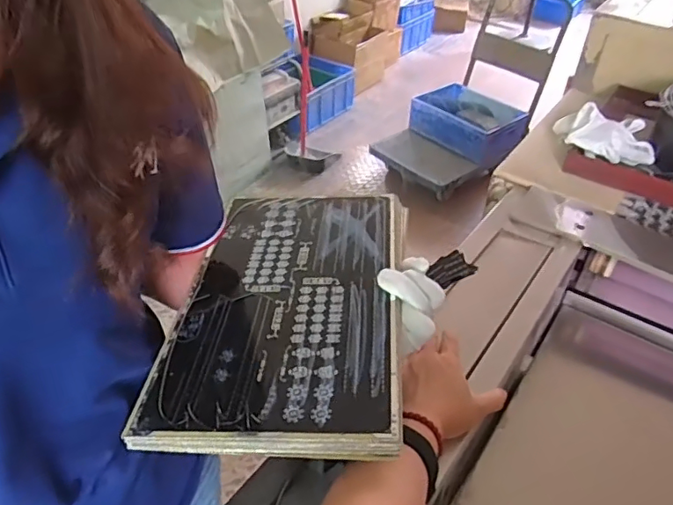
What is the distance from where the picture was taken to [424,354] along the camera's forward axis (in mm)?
575

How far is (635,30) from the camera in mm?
1106

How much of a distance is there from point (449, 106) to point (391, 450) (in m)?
2.666

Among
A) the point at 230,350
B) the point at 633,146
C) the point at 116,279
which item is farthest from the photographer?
the point at 633,146

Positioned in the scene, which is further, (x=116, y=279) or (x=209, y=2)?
(x=209, y=2)

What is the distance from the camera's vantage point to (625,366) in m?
0.862

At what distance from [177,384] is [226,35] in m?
2.262

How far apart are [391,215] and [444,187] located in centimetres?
199.8

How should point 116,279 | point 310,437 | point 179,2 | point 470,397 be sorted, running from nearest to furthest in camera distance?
point 116,279, point 310,437, point 470,397, point 179,2

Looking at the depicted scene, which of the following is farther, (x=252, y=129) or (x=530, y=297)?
(x=252, y=129)

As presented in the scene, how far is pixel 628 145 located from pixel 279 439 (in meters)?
0.844

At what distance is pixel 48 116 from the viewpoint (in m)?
0.304

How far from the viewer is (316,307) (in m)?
0.497

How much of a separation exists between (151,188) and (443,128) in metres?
2.532

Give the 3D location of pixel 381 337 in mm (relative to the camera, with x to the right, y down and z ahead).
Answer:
(37, 71, 460)

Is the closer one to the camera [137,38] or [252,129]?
[137,38]

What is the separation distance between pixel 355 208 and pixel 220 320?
8.48 inches

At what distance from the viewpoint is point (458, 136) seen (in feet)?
8.898

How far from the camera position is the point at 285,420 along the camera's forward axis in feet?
1.320

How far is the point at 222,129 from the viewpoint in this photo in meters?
2.595

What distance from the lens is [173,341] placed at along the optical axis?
0.478 m

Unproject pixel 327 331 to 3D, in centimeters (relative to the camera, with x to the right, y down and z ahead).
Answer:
(-0.7, 6.7, 47.1)

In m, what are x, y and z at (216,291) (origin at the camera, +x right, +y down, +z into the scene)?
(-0.115, 0.038, 0.532)
